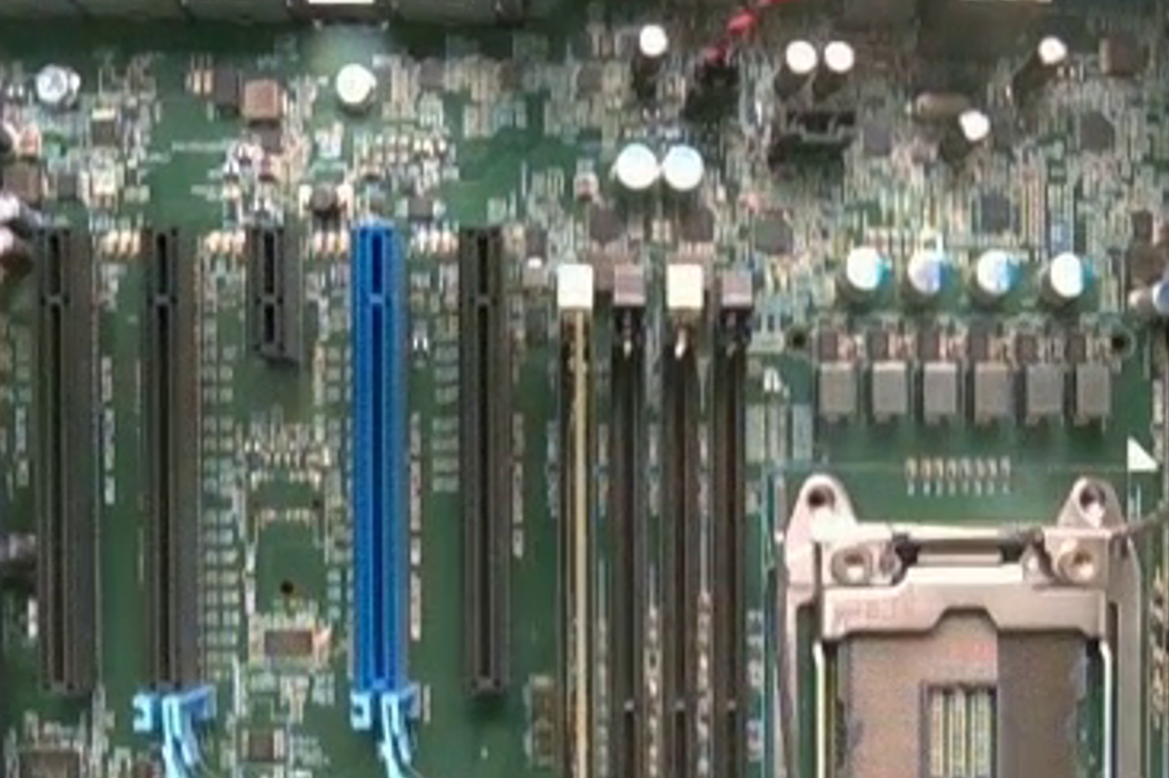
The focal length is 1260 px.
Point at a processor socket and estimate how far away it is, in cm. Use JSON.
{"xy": [953, 776], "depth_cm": 25.3}
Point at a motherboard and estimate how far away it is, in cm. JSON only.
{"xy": [587, 457], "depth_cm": 25.0}
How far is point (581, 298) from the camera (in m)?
0.232
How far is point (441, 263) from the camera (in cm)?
25.1
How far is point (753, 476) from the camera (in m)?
0.254
